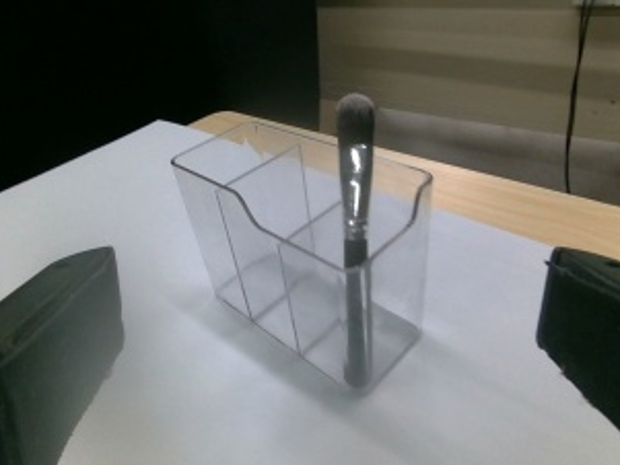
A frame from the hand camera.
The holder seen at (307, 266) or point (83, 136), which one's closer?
holder seen at (307, 266)
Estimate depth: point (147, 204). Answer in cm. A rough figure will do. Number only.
40
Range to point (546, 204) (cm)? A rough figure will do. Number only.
37
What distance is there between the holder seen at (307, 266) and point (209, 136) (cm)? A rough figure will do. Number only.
36
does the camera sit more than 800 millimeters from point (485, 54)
yes
